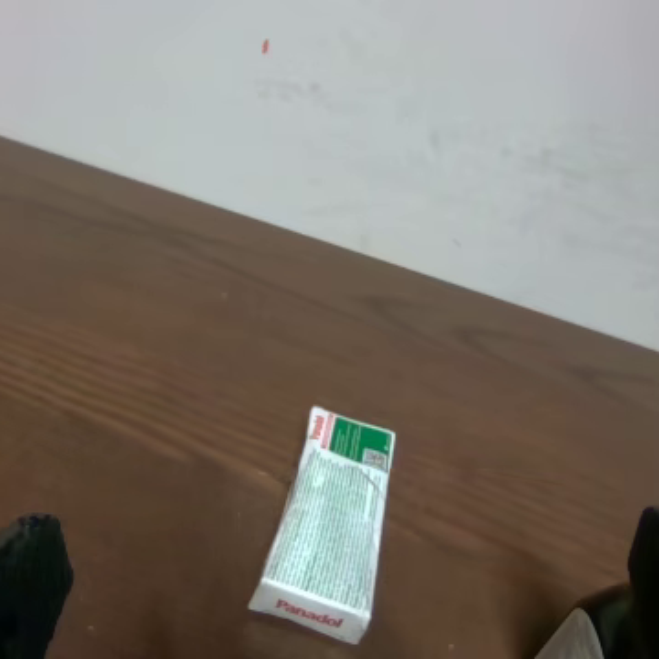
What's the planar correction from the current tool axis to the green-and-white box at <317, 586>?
left by 0.8 centimetres, down by 13.6 centimetres
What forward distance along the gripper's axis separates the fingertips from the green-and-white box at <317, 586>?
10.8 centimetres
